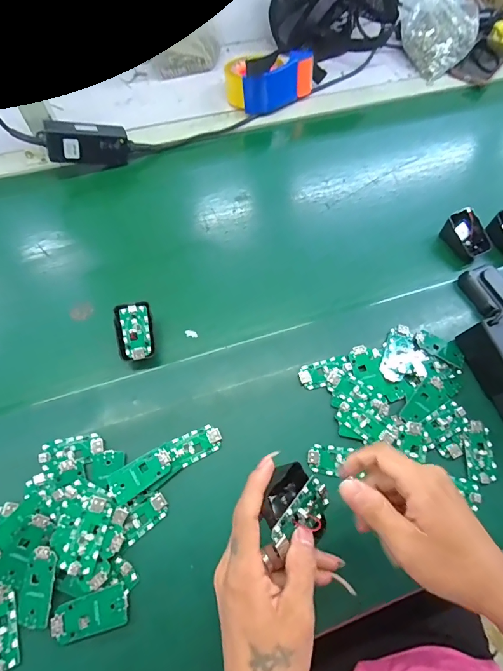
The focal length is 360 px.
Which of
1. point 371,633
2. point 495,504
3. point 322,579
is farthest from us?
point 371,633

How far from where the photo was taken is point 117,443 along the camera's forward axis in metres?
0.392

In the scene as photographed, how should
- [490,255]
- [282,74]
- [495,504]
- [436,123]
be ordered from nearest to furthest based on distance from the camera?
[495,504], [490,255], [282,74], [436,123]

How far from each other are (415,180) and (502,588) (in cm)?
57.0

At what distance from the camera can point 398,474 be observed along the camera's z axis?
271 millimetres

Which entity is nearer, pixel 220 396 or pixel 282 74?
pixel 220 396

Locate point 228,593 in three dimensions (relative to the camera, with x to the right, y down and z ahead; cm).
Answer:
(-1.5, 17.1, 24.1)

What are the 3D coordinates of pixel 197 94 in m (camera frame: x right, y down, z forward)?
(-0.103, -0.457, 0.691)

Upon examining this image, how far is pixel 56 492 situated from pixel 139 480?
0.081 m

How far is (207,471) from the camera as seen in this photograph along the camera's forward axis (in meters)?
0.387

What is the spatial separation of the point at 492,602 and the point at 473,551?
3.0cm

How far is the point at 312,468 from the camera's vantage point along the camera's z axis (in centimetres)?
38.9

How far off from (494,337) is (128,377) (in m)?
0.417

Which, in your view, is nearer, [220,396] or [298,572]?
[298,572]

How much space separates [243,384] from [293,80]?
21.76 inches

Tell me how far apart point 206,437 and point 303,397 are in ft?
0.392

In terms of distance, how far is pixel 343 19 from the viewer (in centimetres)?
79.2

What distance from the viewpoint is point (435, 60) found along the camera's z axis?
0.714 metres

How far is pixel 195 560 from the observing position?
0.359m

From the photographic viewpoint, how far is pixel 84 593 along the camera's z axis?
0.331 metres

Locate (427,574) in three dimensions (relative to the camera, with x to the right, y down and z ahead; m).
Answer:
(0.120, 0.164, 0.249)

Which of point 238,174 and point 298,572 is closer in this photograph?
point 298,572

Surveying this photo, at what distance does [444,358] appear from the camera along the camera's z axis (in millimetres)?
443
